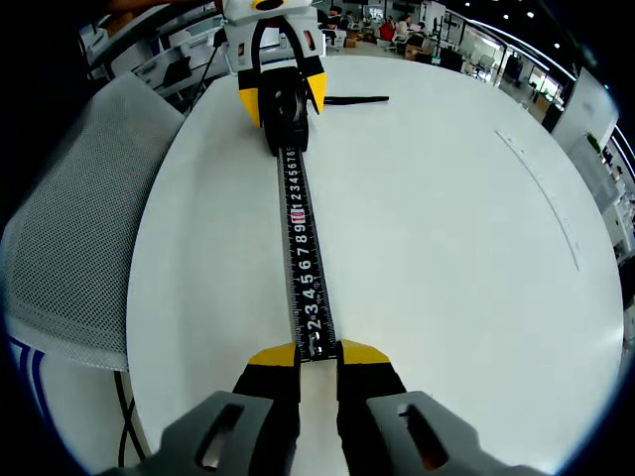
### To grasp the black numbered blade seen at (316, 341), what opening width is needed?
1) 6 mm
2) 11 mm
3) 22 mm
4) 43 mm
3

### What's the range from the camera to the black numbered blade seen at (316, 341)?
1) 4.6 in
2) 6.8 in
1

